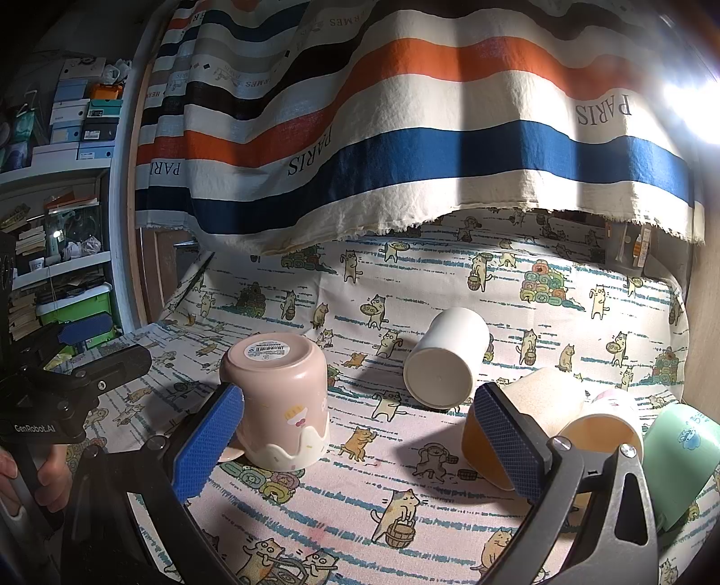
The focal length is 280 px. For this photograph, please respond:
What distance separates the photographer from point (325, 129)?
1.157 feet

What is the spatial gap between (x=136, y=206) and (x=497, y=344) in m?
0.95

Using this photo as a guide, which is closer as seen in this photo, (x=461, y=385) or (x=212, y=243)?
(x=461, y=385)

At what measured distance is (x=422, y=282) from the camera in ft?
1.28

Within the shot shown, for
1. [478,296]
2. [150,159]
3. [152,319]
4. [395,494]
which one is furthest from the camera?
[152,319]

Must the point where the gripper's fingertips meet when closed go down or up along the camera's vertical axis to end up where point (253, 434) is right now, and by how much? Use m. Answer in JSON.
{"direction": "down", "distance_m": 0.056}

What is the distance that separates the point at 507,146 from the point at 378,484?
14.57 inches

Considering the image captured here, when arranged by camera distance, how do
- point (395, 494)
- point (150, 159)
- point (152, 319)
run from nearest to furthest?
point (395, 494)
point (150, 159)
point (152, 319)

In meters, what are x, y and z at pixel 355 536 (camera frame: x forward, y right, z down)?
(0.131, -0.003, 0.150)

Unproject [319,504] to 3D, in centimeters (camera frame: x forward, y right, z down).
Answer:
(15.6, -2.9, 14.2)

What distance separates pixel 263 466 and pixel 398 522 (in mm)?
112

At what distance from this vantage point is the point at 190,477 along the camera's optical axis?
0.06 m

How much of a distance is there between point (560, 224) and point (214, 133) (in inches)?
27.39

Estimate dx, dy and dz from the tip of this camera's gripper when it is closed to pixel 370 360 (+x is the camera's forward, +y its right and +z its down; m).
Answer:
(0.240, 0.013, 0.040)

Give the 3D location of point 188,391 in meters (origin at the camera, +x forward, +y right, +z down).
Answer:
(0.270, -0.203, 0.104)

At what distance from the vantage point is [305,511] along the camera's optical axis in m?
0.15

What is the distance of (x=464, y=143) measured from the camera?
0.969ft

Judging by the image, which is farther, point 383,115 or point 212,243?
point 212,243

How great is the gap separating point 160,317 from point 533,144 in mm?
728

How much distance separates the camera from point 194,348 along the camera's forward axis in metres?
0.38

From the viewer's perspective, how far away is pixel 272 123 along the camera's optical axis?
1.279 feet

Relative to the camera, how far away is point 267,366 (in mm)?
173

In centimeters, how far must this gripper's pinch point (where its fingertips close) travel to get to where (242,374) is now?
8.6

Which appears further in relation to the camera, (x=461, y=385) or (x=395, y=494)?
(x=461, y=385)

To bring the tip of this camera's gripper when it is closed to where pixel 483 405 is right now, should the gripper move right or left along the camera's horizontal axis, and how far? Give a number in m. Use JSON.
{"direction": "right", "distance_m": 0.048}

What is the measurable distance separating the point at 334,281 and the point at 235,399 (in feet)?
1.16

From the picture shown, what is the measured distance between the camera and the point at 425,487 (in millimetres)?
171
